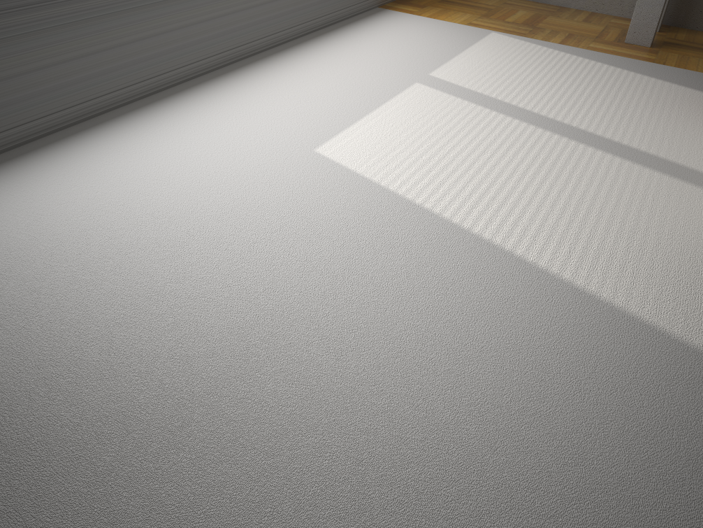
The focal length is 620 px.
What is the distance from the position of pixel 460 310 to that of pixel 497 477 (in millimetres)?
619

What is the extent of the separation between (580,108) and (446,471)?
2761mm

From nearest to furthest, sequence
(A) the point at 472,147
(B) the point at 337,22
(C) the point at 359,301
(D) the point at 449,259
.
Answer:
(C) the point at 359,301 → (D) the point at 449,259 → (A) the point at 472,147 → (B) the point at 337,22

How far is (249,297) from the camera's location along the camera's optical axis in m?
2.03

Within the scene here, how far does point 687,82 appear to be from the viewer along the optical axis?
4.16 metres

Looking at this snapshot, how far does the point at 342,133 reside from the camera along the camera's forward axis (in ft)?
10.2

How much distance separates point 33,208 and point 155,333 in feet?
2.99

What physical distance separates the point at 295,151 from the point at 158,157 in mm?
622

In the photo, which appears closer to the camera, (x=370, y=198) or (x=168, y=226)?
(x=168, y=226)

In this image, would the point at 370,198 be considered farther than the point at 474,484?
Yes

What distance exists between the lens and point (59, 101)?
9.36 feet

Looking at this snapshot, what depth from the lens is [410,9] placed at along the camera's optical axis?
5356 mm

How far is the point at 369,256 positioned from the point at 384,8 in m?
3.79

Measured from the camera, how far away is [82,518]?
140 cm

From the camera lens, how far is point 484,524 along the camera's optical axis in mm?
1451

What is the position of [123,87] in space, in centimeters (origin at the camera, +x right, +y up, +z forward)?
(-119, 92, 316)

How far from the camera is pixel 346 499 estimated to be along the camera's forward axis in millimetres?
1476

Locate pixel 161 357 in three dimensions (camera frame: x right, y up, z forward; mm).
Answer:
(-541, -266, 1791)

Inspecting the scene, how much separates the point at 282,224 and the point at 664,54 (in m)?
3.85

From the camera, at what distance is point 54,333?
1839 mm

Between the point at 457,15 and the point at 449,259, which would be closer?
the point at 449,259

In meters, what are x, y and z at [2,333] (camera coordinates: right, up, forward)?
(-1.02, -0.20, 1.82)

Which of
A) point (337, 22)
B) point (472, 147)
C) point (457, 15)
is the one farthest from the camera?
point (457, 15)
